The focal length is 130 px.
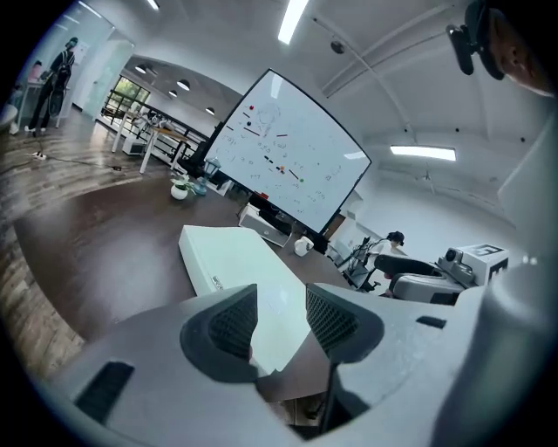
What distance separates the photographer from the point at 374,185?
139.40 inches

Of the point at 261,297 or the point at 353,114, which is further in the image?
the point at 353,114

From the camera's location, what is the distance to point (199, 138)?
245.1 centimetres

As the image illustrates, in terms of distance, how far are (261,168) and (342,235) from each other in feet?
12.254

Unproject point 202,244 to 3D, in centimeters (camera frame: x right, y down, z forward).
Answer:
(-16.0, 4.9, 24.4)

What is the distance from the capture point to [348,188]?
3.614ft

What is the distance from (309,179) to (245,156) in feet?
1.709

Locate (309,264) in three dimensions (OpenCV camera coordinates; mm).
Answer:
(152, 232, 663)

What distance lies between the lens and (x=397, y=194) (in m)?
2.868

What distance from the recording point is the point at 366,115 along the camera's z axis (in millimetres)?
2186

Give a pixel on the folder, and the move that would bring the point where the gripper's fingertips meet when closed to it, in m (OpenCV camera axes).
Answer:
[245, 263], offset (-0.087, 0.041, 0.169)

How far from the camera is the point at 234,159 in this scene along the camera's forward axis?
0.875 m

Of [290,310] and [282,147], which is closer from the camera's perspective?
[290,310]

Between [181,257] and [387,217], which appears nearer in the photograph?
[181,257]

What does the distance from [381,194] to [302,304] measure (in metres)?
4.331

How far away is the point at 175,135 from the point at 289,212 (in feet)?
8.188

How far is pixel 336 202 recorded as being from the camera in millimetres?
1135

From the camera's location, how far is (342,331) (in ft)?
0.174
